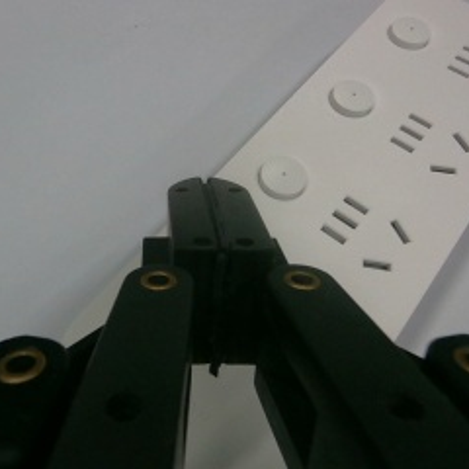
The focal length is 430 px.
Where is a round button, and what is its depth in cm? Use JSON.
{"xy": [282, 176], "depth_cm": 13.1}
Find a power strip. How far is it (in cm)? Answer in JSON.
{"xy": [368, 169], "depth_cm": 13.3}
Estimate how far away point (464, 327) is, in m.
0.14
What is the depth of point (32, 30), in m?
0.21
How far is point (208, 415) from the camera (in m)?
0.11
